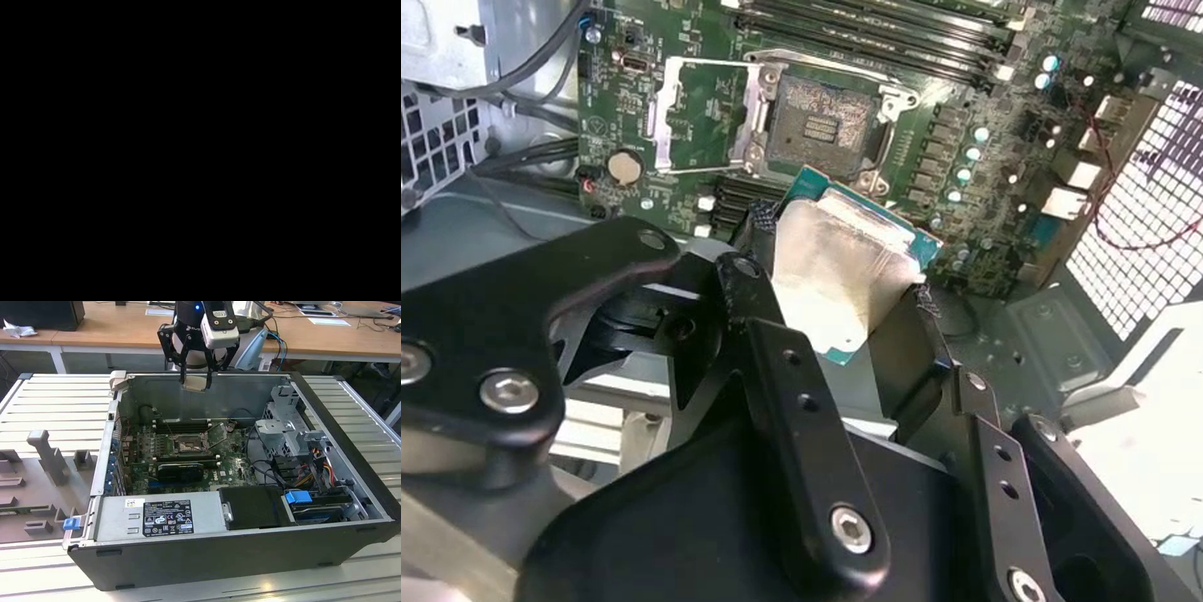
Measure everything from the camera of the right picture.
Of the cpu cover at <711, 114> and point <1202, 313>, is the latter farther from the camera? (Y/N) N
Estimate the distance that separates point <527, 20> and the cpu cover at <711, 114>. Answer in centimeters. 11.5 centimeters
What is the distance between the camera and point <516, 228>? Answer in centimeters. 31.9 centimeters
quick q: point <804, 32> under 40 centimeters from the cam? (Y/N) Y
